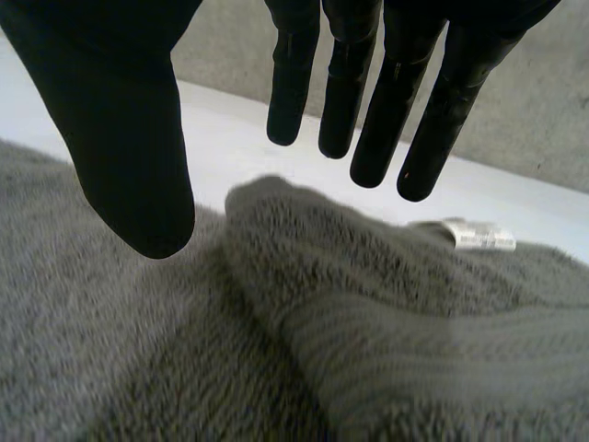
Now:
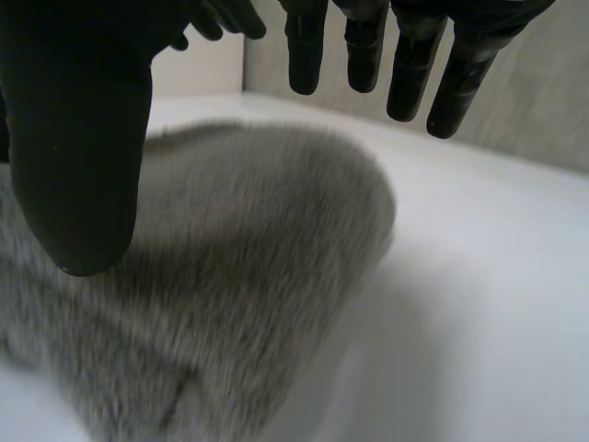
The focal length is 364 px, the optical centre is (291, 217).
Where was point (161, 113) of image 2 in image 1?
out of view
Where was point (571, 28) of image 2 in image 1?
out of view
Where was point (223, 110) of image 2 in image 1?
out of view
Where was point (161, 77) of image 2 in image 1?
out of view
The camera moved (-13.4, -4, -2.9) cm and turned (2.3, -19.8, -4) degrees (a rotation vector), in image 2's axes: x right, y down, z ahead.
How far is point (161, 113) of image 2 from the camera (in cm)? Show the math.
Same point in image 1: out of view, so can't triangulate
Depth ≈ 58.8 cm
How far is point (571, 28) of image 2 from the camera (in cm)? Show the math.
Same point in image 1: out of view, so can't triangulate
Depth ≈ 48.3 cm
